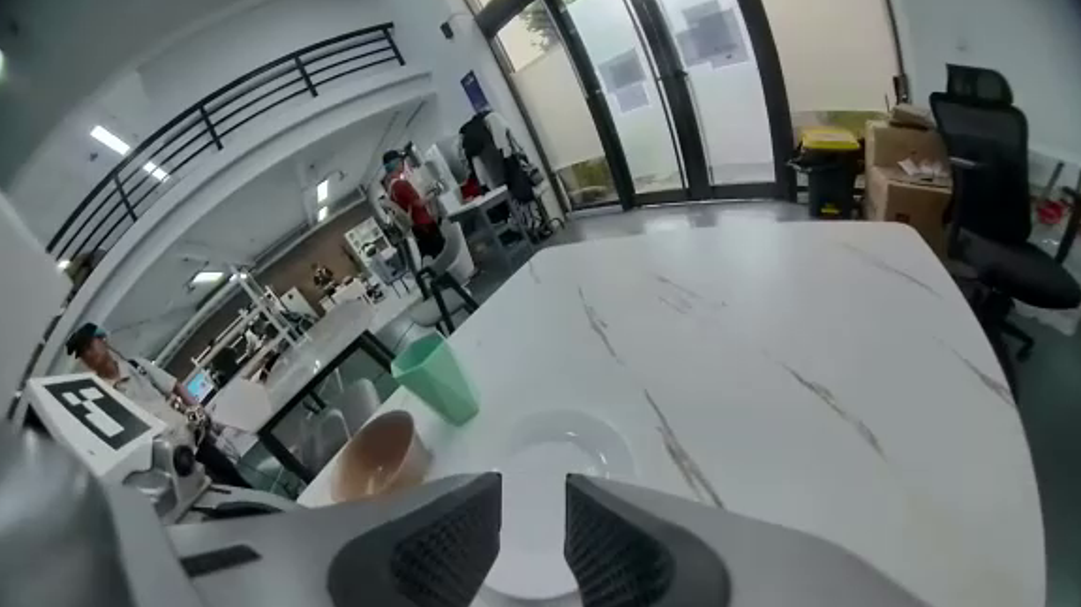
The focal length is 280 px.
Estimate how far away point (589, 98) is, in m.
2.281
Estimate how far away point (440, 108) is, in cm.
321.2
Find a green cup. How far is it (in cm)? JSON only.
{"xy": [435, 378], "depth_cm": 27.1}
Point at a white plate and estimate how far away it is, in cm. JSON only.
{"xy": [579, 442], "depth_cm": 23.4}
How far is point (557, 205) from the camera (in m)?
3.454
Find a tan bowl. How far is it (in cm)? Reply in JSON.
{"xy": [375, 457], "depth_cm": 29.3}
